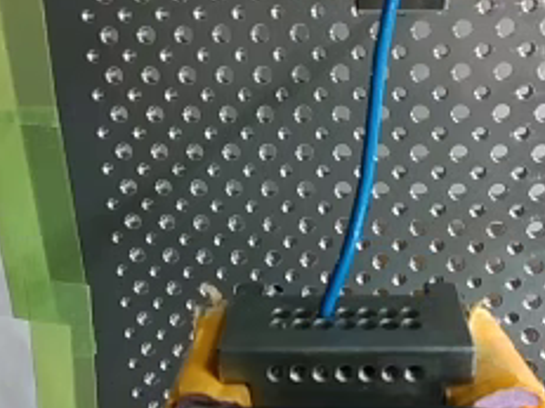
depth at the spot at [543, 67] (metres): 0.335
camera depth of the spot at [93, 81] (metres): 0.389
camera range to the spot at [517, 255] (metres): 0.361
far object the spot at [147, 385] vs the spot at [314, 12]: spot at [147, 385]
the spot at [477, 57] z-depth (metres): 0.339
